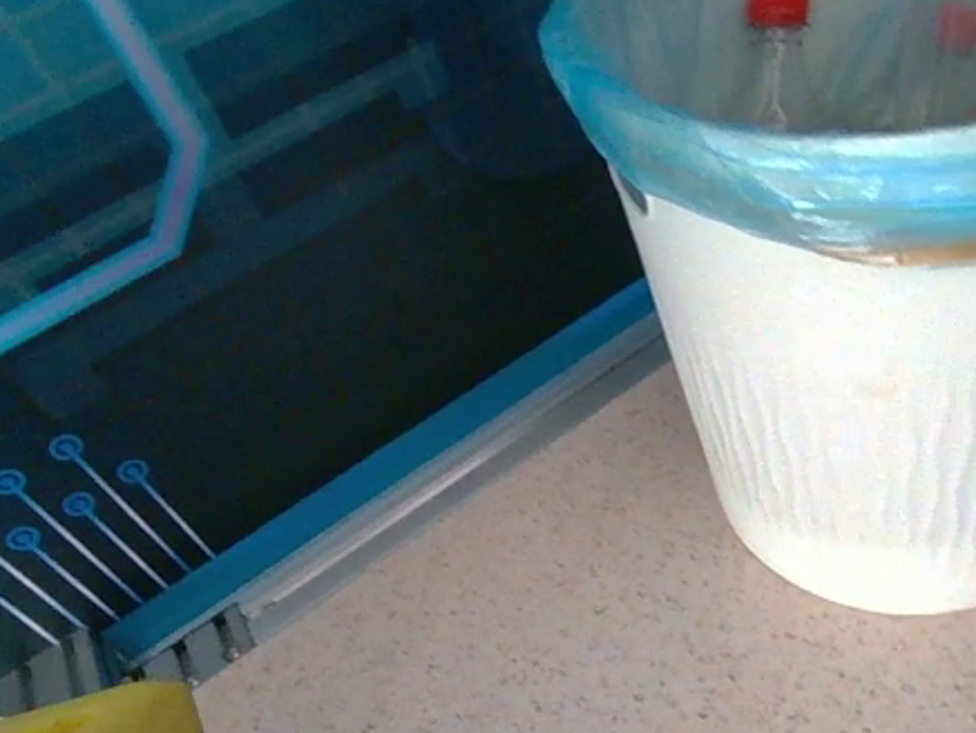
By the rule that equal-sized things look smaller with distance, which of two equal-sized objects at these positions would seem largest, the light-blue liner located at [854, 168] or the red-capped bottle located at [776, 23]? the light-blue liner
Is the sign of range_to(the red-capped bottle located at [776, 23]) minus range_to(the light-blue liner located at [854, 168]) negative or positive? positive
